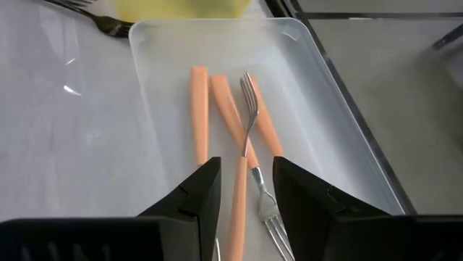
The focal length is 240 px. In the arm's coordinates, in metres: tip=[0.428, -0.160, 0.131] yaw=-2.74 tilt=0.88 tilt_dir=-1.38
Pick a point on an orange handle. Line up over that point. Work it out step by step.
Orange handle: at (219, 82)
Going straight down, the gripper lands at: (206, 212)
Gap right in the image ~ 0.003 m
Gap up in the image ~ 0.133 m
Image right, in the arm's axes = (cos(yaw), sin(yaw)) = (cos(-2.74), sin(-2.74)) = (-0.920, -0.391)
Image up, in the arm's axes = (-sin(yaw), cos(yaw)) = (0.391, -0.920)
Move = gap right * image right + gap up * image up = 0.003 * (-0.920, -0.391) + 0.133 * (0.391, -0.920) = (0.049, -0.124) m
Target = tip + move = (0.428, -0.160) + (0.049, -0.124) = (0.477, -0.284) m
Length of the move = sqrt(0.049**2 + (-0.124)**2) = 0.133 m
Lined up before moving (within 0.02 m)? 0.133 >= 0.02, so no
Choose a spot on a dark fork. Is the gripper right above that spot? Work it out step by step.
Dark fork: at (114, 27)
Going straight down, the gripper lands at: (206, 212)
Gap right in the image ~ -0.119 m
Gap up in the image ~ 0.190 m
Image right, in the arm's axes = (cos(yaw), sin(yaw)) = (cos(-2.74), sin(-2.74)) = (-0.920, -0.391)
Image up, in the arm's axes = (-sin(yaw), cos(yaw)) = (0.391, -0.920)
Move = gap right * image right + gap up * image up = -0.119 * (-0.920, -0.391) + 0.190 * (0.391, -0.920) = (0.184, -0.128) m
Target = tip + move = (0.428, -0.160) + (0.184, -0.128) = (0.612, -0.288) m
Length of the move = sqrt(0.184**2 + (-0.128)**2) = 0.224 m
Lined up (within 0.02 m)? 0.224 >= 0.02, so no
